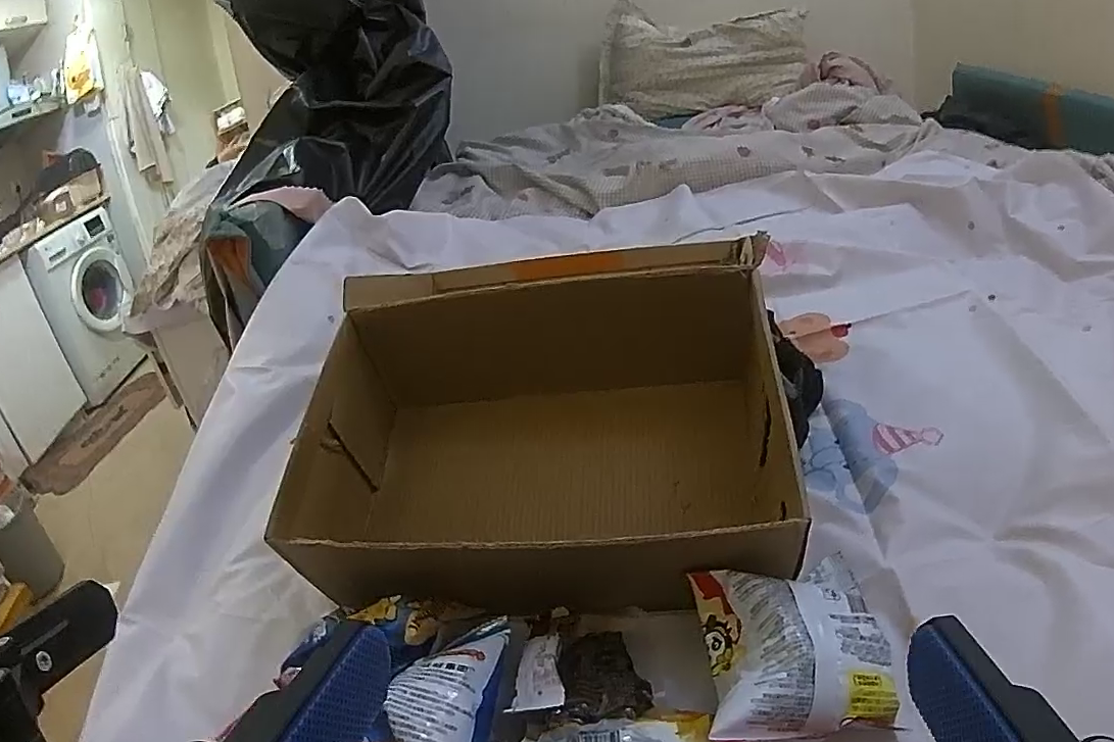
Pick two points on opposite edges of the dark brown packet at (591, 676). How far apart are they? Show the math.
Actual size ≈ 3.5 cm
Endpoints: (562, 680), (637, 672)
Apparent size = √((637 − 562)² + (680 − 672)²) = 75 px
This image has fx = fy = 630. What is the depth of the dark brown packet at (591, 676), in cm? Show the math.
Distance from the camera = focal length × actual size / apparent size = 630 × 3.5 / 75 = 29.4 cm
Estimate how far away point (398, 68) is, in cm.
88.1
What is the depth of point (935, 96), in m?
1.556
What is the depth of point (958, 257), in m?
0.682
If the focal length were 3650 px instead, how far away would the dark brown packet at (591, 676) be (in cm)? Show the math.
Distance from the camera = focal length × actual size / apparent size = 3650 × 3.5 / 75 = 170.3 cm
